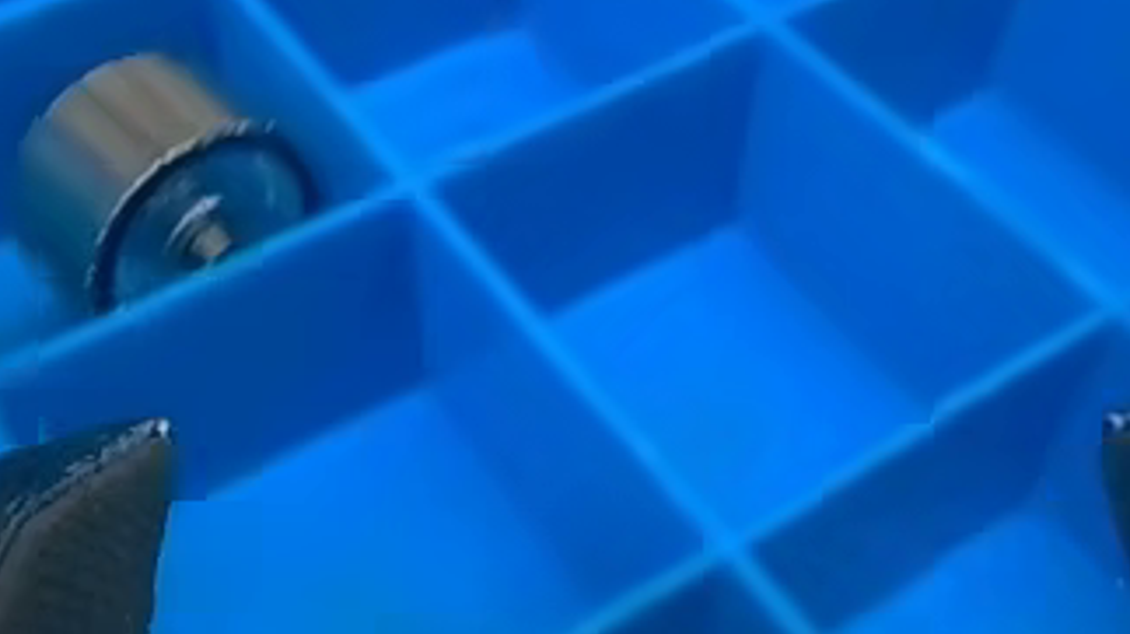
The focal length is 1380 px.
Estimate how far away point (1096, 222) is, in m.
0.198
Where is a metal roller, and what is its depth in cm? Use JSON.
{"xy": [148, 176], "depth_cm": 16.7}
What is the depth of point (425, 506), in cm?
17.0
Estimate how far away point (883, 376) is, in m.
0.183
